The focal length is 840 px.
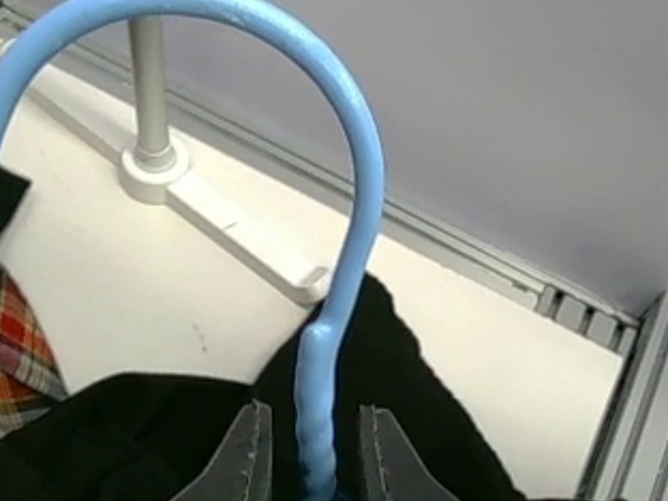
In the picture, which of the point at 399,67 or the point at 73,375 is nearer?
the point at 73,375

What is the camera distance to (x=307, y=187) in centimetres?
77.1

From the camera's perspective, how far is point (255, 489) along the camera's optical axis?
0.104 m

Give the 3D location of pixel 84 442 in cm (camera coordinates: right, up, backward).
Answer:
(-16.1, -12.4, -53.1)

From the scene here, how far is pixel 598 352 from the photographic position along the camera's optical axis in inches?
27.32

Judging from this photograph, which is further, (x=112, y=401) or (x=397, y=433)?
(x=112, y=401)

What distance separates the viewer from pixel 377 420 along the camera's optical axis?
13.5 centimetres

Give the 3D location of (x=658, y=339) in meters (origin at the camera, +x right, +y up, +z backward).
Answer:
(0.277, -0.076, -0.706)

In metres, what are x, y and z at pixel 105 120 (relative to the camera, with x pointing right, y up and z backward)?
(-0.198, 0.111, -0.735)

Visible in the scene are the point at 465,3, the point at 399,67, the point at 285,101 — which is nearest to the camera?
the point at 465,3

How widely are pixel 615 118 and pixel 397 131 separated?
19.4 cm

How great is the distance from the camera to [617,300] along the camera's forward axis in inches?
29.72

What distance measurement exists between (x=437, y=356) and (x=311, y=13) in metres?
0.300

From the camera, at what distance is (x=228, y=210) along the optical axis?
2.280ft

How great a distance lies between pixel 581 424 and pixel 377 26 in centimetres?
35.5

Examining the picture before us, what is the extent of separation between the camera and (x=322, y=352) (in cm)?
12.2

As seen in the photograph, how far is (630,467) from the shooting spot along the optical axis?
24.62 inches

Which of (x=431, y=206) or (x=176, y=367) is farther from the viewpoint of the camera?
(x=431, y=206)

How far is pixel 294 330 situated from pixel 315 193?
0.160 metres

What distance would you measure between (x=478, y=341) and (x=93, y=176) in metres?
0.352

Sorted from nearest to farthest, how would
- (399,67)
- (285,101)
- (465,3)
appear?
(465,3)
(399,67)
(285,101)

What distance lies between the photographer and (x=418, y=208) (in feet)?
2.592

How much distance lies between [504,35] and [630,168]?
14.5 centimetres
